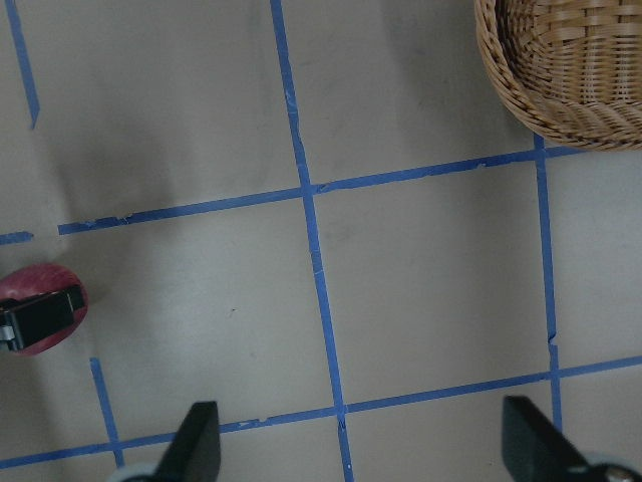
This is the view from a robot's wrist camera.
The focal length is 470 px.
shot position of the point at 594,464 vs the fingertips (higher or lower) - lower
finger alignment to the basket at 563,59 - right: 0.213 m; up: 0.196 m
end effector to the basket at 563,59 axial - 0.301 m
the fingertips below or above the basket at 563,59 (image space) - below
